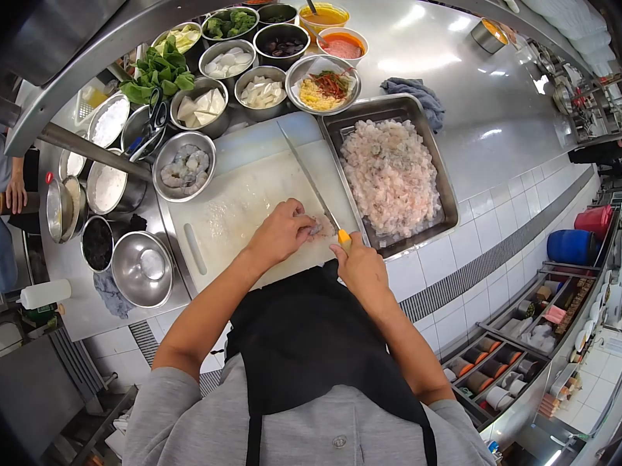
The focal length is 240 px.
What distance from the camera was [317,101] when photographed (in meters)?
0.464

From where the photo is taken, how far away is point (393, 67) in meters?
1.127

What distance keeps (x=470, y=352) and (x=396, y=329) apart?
163.9 cm

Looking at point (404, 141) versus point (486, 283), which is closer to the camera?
point (404, 141)

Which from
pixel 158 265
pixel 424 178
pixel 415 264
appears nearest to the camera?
pixel 158 265

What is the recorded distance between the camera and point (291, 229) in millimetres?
416

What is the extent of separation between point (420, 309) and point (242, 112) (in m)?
1.865

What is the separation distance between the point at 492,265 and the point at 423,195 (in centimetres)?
189.3

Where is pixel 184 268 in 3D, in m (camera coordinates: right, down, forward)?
(-0.311, 0.086, 0.519)

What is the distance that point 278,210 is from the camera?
43.0 centimetres

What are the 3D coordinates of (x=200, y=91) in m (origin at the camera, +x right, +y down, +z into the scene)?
(-0.256, -0.322, 0.432)

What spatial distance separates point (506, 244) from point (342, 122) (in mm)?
2193

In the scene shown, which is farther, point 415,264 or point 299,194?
point 415,264

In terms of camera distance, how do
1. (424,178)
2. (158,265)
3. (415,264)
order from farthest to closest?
(415,264), (424,178), (158,265)

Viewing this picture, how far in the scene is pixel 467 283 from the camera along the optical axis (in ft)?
5.610

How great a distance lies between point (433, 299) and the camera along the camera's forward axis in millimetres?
1730

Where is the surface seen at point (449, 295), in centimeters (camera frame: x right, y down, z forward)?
(116.4, 53.0, 171.5)

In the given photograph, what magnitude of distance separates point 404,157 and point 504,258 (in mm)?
2141

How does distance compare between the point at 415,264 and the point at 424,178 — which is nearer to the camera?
the point at 424,178

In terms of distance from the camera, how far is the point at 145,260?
1.607 feet

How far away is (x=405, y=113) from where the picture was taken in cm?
56.8

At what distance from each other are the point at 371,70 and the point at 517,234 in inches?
82.20

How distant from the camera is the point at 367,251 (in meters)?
0.413
